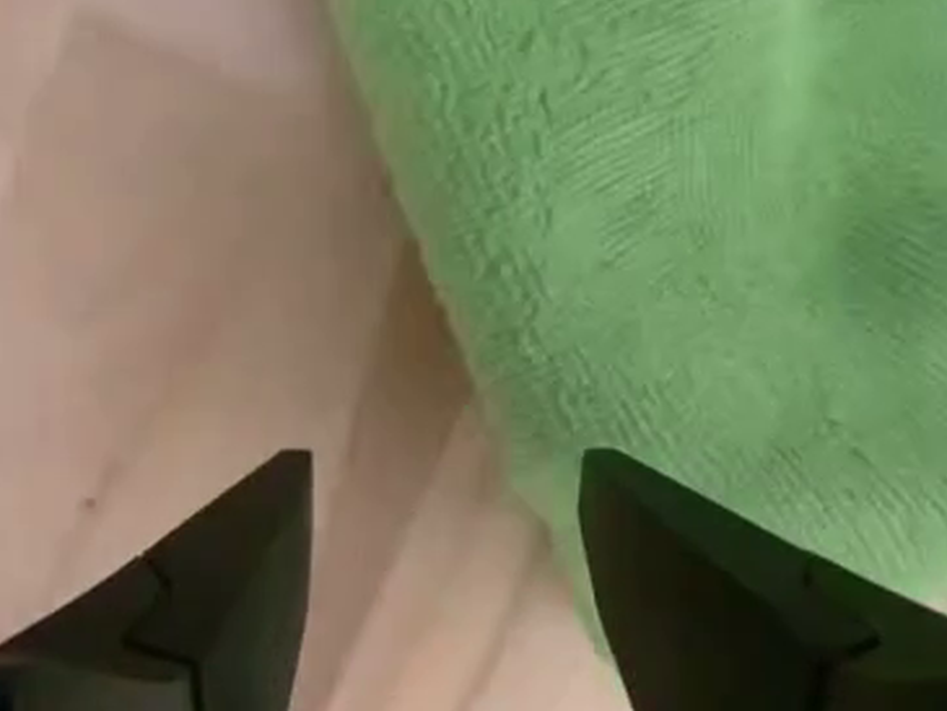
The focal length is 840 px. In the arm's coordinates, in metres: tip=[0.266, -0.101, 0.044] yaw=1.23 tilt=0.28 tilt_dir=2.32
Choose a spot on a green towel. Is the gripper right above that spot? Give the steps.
Green towel: at (792, 102)
Where the gripper would land: (396, 403)
Offset right in the picture ≈ 0.069 m
Offset up in the picture ≈ 0.055 m
Picture right, in the arm's axes = (cos(yaw), sin(yaw)) = (cos(1.23), sin(1.23)) = (0.334, 0.942)
Picture up, in the arm's axes = (-sin(yaw), cos(yaw)) = (-0.942, 0.334)
Move = offset right · picture right + offset up · picture up = 0.069 · (0.334, 0.942) + 0.055 · (-0.942, 0.334) = (-0.029, 0.083) m
Target = tip + move = (0.266, -0.101) + (-0.029, 0.083) = (0.237, -0.018) m
Length of the move = √((-0.029)² + 0.083²) = 0.088 m
Lined up (within 0.02 m)? 0.088 ≥ 0.02, so no
